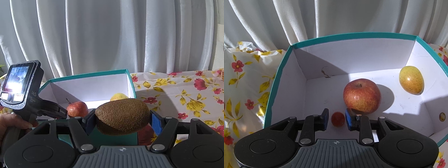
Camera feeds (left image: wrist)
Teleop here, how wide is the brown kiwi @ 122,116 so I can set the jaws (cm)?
3.7 cm.

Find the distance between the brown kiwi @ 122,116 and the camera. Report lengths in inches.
4.5 in.

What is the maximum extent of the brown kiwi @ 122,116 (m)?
0.057 m.

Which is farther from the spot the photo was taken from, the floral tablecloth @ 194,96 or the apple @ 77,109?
The floral tablecloth.

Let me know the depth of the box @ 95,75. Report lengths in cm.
38.2 cm.

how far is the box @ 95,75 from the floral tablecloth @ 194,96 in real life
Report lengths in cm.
35.6 cm.

